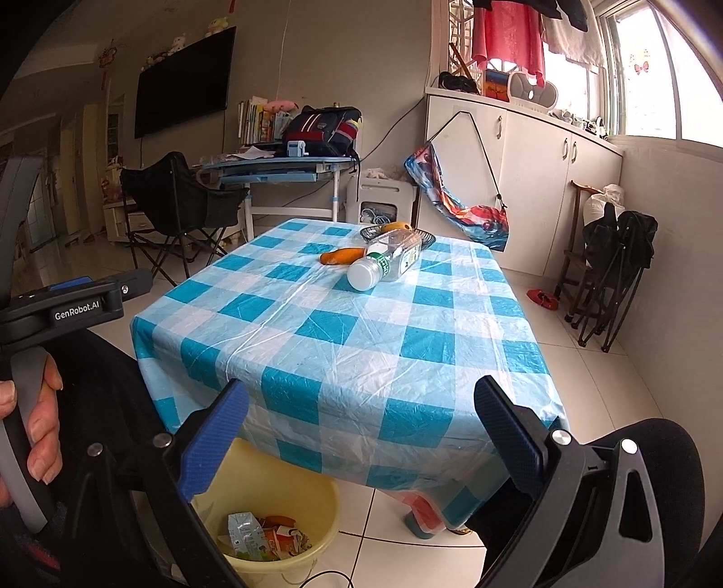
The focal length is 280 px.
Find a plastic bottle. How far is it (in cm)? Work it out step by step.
Location: (392, 252)
Edge pixels: (368, 243), (400, 275)
Size in the image = sqrt((400 - 368)**2 + (275 - 243)**2) = 45 px
Physical size ~ 6.5 cm
Depth = focal length * physical size / size in the image = 280 * 6.5 / 45 = 40.4 cm
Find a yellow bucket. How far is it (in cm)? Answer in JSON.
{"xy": [254, 482], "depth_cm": 36.3}
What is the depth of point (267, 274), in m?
0.41
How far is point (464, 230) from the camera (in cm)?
130.7
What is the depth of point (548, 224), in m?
1.23
